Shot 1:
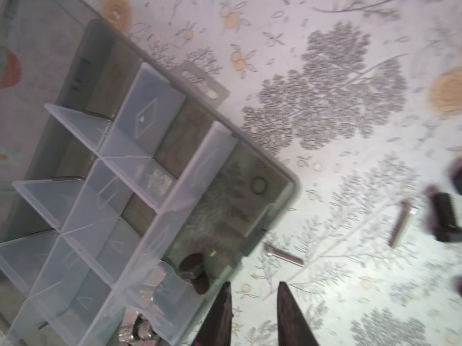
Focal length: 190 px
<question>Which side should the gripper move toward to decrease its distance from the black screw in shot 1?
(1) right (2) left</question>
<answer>(1) right</answer>
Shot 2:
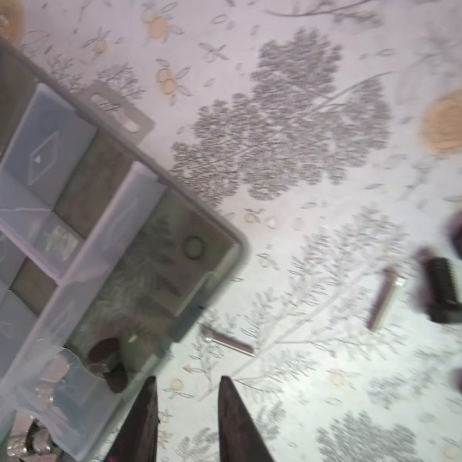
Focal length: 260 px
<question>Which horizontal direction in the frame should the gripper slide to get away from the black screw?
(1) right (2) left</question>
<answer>(2) left</answer>
